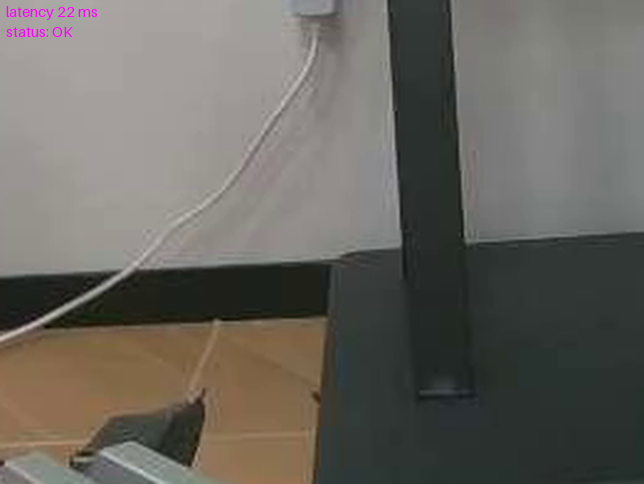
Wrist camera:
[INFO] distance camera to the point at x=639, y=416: 62.4 cm
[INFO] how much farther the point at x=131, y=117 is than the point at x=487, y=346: 24.6 cm
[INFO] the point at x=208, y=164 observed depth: 99.0 cm
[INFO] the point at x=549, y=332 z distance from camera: 74.7 cm
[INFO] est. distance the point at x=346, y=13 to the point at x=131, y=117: 24.0 cm
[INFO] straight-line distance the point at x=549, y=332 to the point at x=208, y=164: 40.7 cm
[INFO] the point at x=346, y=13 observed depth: 92.2 cm
